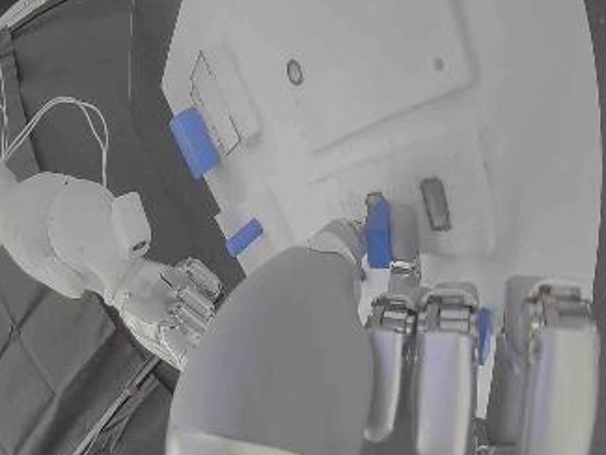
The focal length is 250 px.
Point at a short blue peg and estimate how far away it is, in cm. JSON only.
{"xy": [247, 237], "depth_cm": 24.7}
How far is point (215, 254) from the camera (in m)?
0.54
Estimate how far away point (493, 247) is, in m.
0.12
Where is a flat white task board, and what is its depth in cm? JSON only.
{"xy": [396, 43], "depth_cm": 9.7}
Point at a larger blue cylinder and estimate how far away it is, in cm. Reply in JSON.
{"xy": [196, 146], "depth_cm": 24.2}
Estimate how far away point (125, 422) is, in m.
0.70
